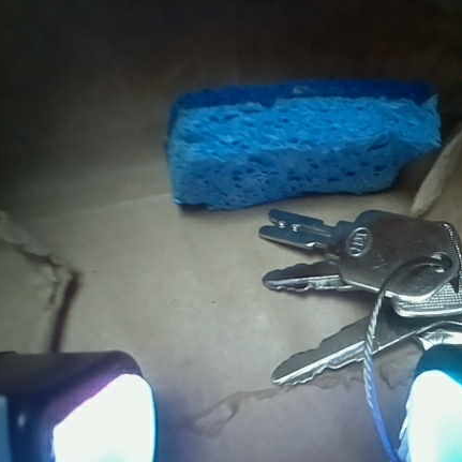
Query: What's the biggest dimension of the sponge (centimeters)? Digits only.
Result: 7.1
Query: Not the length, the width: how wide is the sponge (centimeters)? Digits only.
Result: 3.0
